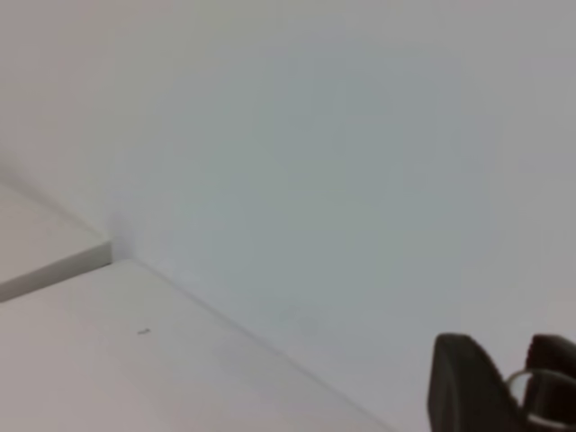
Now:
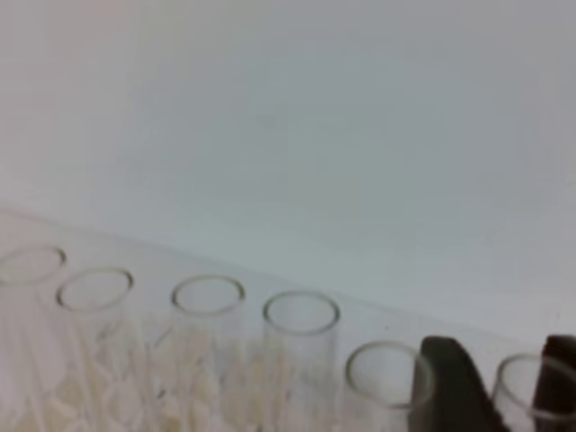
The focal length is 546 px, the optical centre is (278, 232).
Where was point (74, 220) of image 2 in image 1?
[251, 332]
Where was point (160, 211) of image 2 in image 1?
[317, 350]
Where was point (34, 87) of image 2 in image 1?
[242, 234]
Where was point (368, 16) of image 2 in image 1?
[513, 272]
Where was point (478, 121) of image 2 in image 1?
out of view
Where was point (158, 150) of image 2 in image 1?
[324, 307]
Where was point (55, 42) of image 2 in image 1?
[263, 210]
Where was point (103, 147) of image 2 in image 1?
[282, 290]
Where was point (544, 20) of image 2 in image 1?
out of view
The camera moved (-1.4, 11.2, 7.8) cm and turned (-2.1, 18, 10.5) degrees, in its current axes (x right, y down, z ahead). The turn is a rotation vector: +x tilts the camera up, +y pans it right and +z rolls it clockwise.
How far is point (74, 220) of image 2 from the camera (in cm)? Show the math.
Same point in image 1: (251, 332)
Lens distortion: small
Without the rotation = (251, 332) rotated by (2.1, -18, -10.5) degrees = (91, 337)
Disparity in y = 337 - 220 = 117 px
Pixels from centre = 337 - 232 = 105 px
Depth = (focal length × move down - pixels from centre × move ahead) / disparity = (546 × 11.2 - 105 × 7.8) / 117 = (6115.2 - 819) / 117 = 5296.2 / 117 = 45.3 cm
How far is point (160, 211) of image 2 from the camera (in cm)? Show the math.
Same point in image 1: (317, 350)
Lens distortion: small
Without the rotation = (317, 350) rotated by (2.1, -18, -10.5) degrees = (164, 338)
Disparity in y = 338 - 211 = 127 px
Pixels from centre = 338 - 232 = 106 px
Depth = (focal length × move down - pixels from centre × move ahead) / disparity = (546 × 11.2 - 106 × 7.8) / 127 = (6115.2 - 826.8) / 127 = 5288.4 / 127 = 41.6 cm
